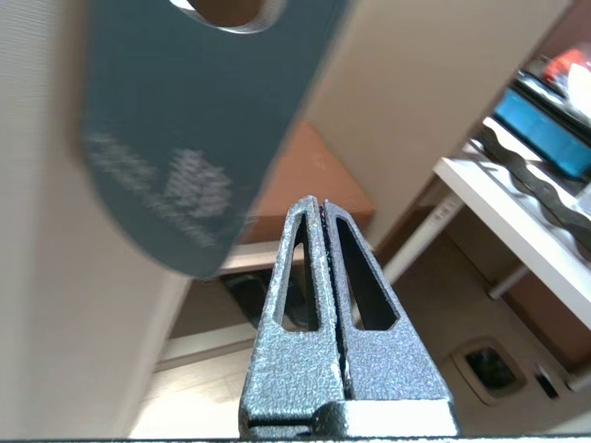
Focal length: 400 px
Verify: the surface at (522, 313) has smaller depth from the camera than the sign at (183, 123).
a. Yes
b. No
b. No

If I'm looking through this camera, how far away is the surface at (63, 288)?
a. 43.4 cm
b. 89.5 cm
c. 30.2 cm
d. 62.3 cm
c. 30.2 cm

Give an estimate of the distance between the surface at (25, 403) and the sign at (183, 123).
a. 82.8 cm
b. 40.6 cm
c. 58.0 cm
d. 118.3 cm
b. 40.6 cm

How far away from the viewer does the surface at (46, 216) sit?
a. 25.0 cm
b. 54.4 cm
a. 25.0 cm

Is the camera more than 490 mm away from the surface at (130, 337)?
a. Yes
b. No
b. No

